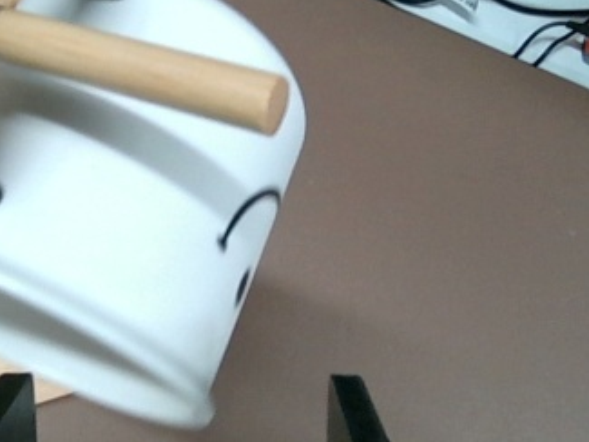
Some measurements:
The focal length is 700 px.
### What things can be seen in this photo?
A white cup-like object with black markings, a round wooden rod, a brown surface, some black cables and the dark tips of a gripper.

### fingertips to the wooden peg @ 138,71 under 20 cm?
Yes

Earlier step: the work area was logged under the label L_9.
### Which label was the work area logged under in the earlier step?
The work area was logged under the label L_9.

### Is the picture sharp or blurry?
The picture is somewhat soft and blurry, especially on the objects close to the camera.

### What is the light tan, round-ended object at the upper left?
A wooden rod

